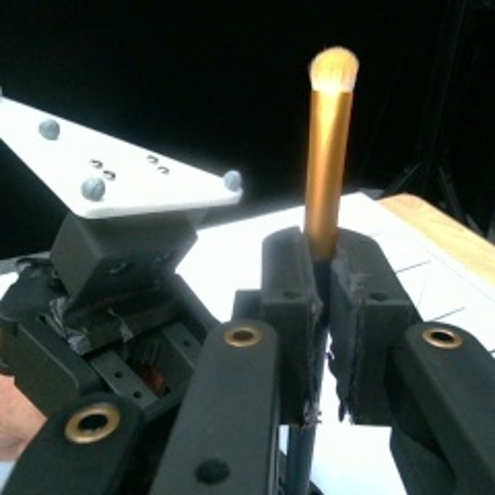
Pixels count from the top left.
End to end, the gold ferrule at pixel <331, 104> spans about 3cm.
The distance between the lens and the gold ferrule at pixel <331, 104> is 8cm.
